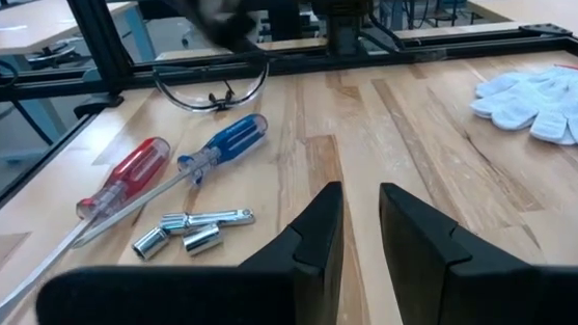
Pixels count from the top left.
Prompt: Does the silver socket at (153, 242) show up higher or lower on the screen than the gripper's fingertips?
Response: In the photo, the silver socket at (153, 242) appears lower than the gripper's fingertips.

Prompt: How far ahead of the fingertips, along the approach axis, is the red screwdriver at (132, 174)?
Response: Looking down the gripper's axis, the fingertips are behind the red screwdriver at (132, 174) by 17.6 centimetres.

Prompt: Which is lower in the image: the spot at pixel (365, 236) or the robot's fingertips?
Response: In the image, the spot at pixel (365, 236) appears lower than the robot's fingertips.

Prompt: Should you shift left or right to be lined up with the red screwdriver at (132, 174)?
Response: For alignment with the red screwdriver at (132, 174), the direction of travel is left.

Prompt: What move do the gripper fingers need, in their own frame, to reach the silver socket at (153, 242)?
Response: For the jaws to reach the silver socket at (153, 242), they need to travel 14.4 centimetres to the left, 10.3 centimetres down and 11.1 centimetres forward.

